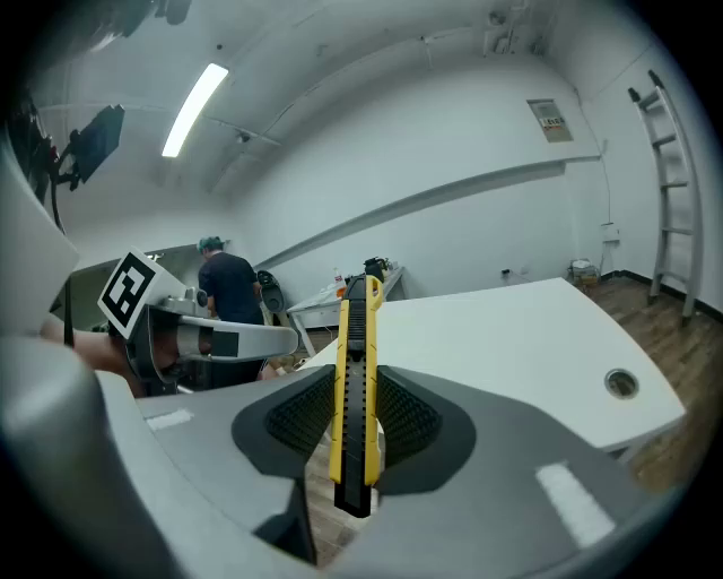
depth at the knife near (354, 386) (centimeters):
10.0
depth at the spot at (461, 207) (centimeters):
150.5
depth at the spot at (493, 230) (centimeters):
144.4
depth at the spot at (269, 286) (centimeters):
250.2
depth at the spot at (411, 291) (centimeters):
201.1
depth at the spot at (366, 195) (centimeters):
179.0
